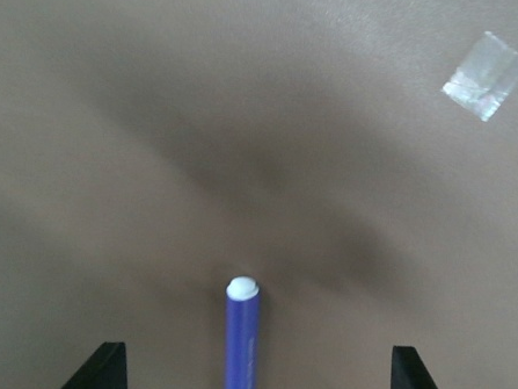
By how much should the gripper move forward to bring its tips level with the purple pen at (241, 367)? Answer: Approximately 6.0 centimetres.
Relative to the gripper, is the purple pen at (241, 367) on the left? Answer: Yes
